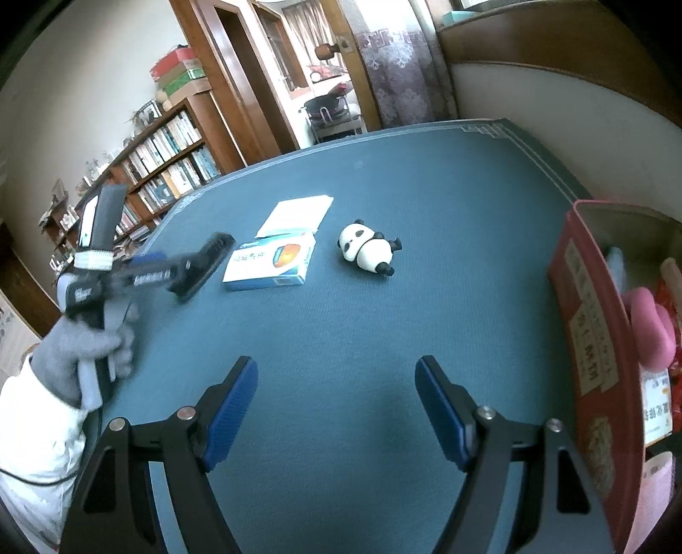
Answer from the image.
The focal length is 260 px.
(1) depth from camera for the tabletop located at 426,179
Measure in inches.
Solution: 10.6 in
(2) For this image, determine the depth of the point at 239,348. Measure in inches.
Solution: 7.8 in
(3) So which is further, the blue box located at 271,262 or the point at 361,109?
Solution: the point at 361,109
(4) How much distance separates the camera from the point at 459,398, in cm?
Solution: 7.8 cm
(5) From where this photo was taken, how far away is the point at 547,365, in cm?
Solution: 11.3 cm
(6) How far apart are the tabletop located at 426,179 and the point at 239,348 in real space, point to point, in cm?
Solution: 26.0 cm
